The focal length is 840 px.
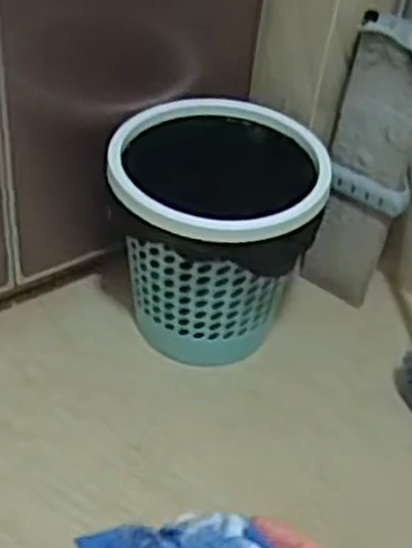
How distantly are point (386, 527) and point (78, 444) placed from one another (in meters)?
0.385

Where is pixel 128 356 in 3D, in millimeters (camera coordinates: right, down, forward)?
(-106, 114, 1139)

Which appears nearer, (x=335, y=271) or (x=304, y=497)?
(x=304, y=497)

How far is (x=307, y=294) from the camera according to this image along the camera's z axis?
4.057 ft

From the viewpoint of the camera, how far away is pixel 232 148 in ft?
3.576

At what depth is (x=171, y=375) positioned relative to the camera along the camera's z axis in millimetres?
1116

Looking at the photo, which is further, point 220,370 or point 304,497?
point 220,370

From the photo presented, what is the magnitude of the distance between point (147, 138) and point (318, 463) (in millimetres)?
452

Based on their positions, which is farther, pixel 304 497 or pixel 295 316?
pixel 295 316

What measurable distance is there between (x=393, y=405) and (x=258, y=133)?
15.49 inches

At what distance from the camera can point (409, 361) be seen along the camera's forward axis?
1080 mm

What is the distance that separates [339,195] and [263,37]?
233 mm

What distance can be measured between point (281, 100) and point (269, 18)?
105 millimetres

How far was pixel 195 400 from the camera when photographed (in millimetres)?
1085

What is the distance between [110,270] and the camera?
123.8 centimetres

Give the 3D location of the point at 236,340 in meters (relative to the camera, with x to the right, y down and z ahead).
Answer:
(0.039, 0.086, 1.088)

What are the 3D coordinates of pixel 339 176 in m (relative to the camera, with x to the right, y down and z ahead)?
(0.177, -0.128, 1.135)

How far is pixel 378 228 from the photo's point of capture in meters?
1.139

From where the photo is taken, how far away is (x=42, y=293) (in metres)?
1.192

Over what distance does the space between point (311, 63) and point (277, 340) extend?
364 millimetres

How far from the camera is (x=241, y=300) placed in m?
1.042
